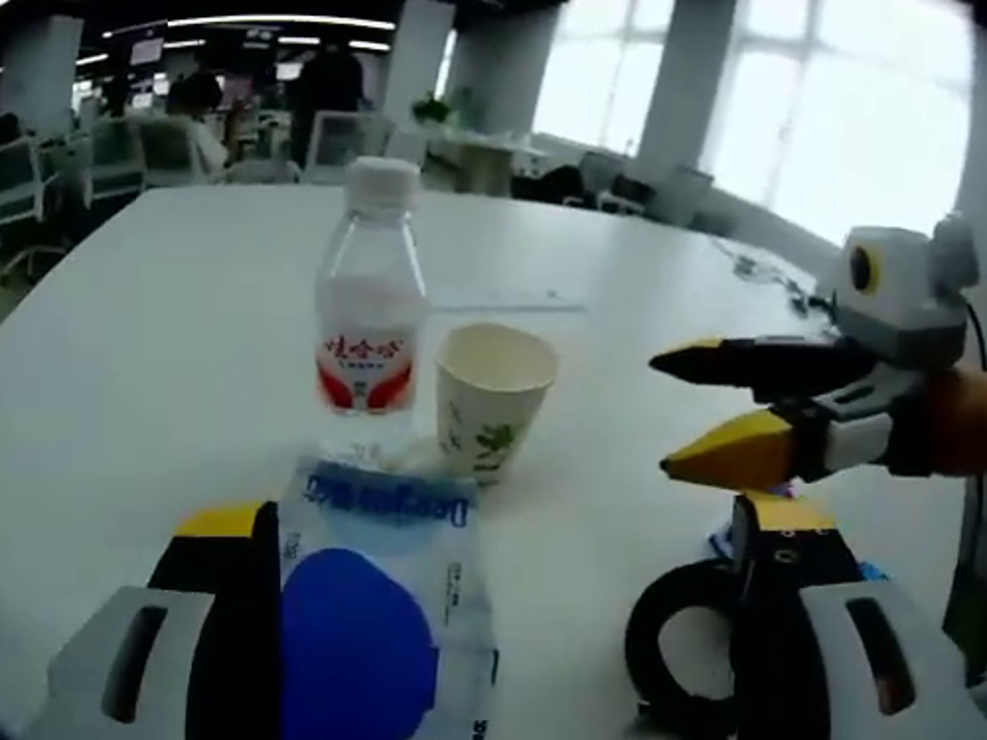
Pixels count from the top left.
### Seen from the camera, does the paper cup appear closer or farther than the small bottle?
farther

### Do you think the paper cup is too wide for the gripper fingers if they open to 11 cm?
no

